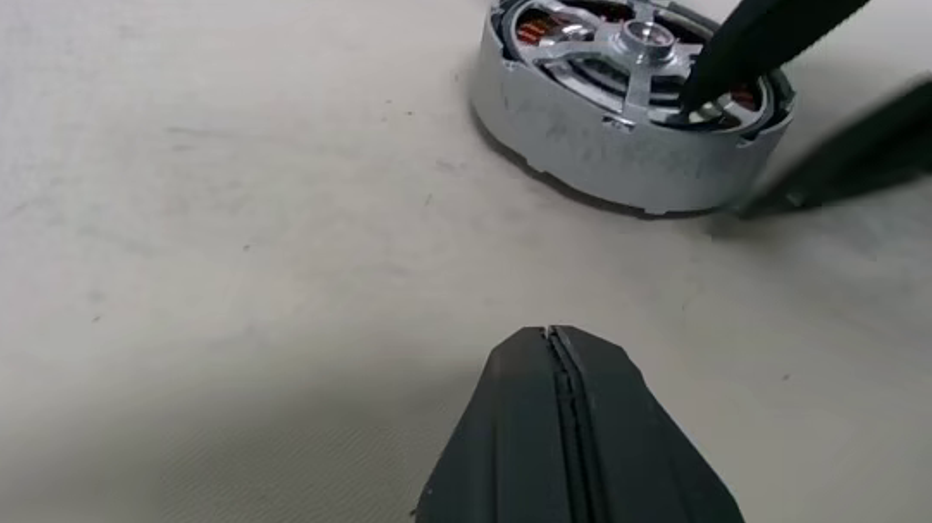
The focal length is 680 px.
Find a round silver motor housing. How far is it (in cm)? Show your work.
Position in the image: (641, 155)
Opposite edges: (479, 57), (777, 142)
Apparent size = sqrt((777 - 479)**2 + (142 - 57)**2) = 310 px
True size ~ 7.7 cm
Depth = focal length * true size / apparent size = 680 * 7.7 / 310 = 16.9 cm
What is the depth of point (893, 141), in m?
0.14
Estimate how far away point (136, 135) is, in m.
0.15
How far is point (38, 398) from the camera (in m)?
0.10
